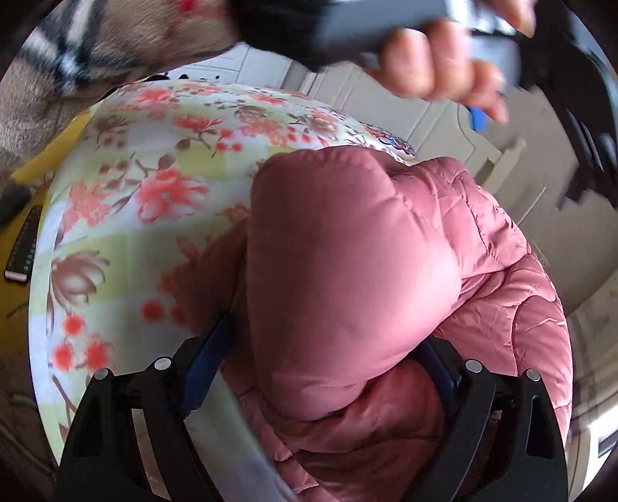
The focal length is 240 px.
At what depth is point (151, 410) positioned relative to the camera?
0.150ft

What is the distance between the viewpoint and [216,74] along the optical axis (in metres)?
1.330

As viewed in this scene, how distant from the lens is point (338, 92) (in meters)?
1.491

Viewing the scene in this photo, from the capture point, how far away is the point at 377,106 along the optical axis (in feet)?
4.241

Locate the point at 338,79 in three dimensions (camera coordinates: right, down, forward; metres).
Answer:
(0.220, -1.349, 1.454)

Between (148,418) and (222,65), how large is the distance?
204.8 centimetres

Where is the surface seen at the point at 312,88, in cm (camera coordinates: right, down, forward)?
(1.7, -140.8, 165.1)

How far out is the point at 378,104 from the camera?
1285 mm

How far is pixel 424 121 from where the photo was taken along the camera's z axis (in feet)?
3.592

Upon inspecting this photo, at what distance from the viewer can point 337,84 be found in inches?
58.04

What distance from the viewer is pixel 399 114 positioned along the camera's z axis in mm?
1200

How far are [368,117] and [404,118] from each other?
275mm

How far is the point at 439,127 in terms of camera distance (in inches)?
42.25

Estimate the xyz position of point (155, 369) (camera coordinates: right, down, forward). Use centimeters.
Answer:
(-5.5, 4.0, 6.3)
